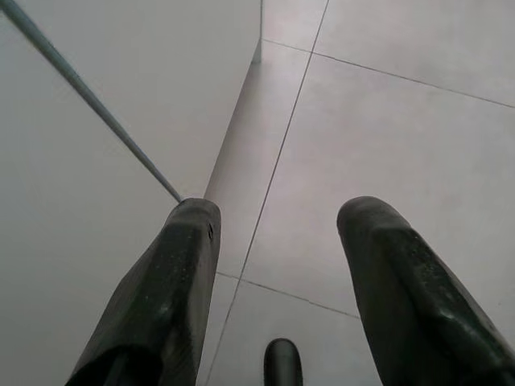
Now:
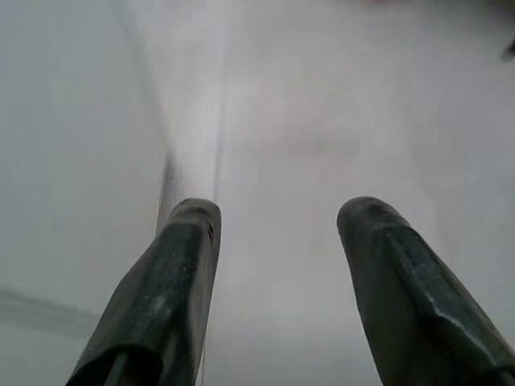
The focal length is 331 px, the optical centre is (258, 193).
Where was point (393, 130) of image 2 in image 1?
out of view
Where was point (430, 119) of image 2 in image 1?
out of view
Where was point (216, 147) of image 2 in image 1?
[312, 48]
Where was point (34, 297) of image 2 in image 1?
[124, 126]
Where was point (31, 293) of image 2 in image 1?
[123, 121]
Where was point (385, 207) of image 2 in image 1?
on the gripper
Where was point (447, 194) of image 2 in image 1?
out of view
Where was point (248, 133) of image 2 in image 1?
[351, 40]
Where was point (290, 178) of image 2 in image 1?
[383, 102]
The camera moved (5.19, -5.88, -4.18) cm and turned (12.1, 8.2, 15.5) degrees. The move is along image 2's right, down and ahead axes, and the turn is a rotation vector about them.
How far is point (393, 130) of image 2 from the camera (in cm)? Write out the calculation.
Same point in image 1: out of view, so can't triangulate
Depth ≈ 95.9 cm
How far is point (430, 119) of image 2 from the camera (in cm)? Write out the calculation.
Same point in image 1: out of view, so can't triangulate
Depth ≈ 98.7 cm
